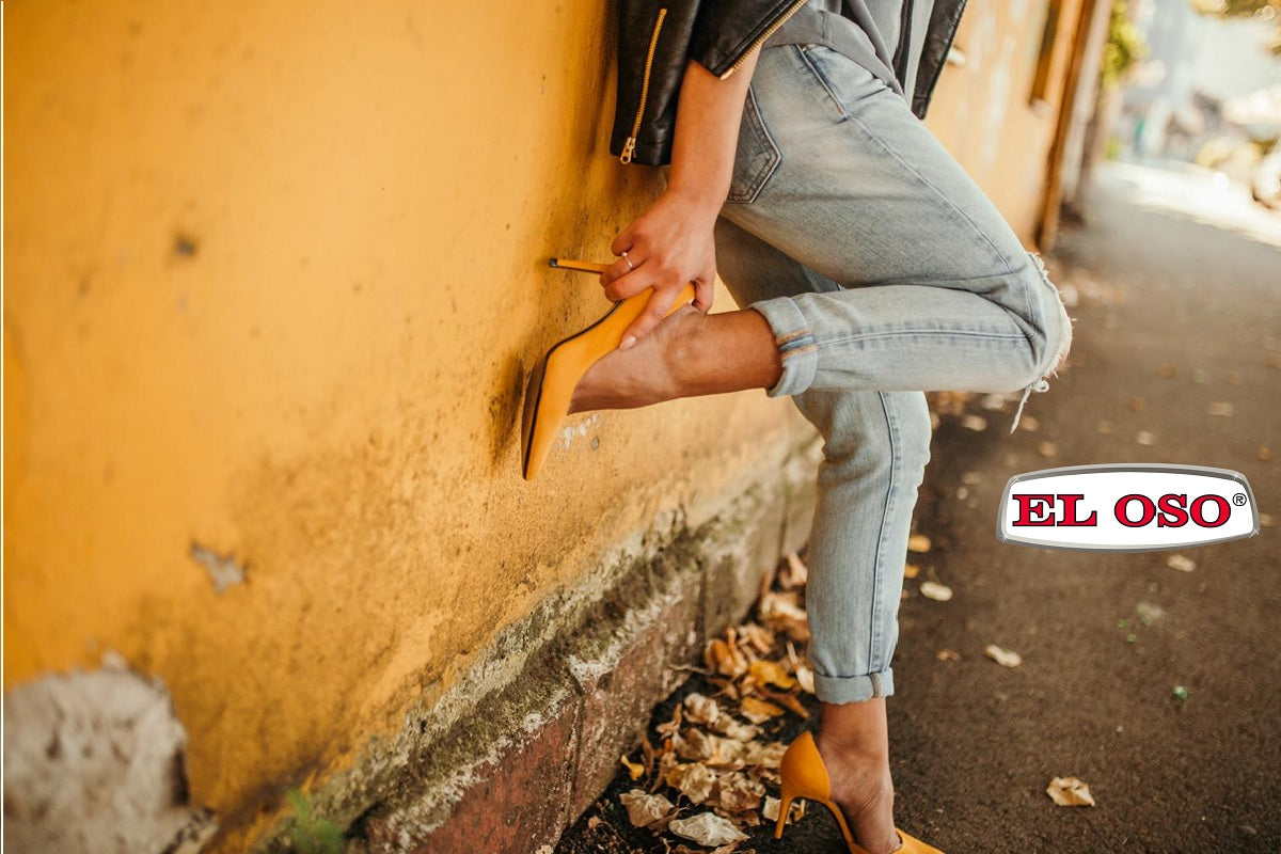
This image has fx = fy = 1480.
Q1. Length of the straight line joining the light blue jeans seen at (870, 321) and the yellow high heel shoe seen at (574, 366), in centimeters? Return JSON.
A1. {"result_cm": 32.8}

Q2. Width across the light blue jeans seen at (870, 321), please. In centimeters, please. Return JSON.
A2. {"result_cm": 35.5}

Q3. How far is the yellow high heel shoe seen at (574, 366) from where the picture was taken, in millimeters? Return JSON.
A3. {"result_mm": 1591}

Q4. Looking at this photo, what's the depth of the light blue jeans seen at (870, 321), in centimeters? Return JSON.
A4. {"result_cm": 162.0}

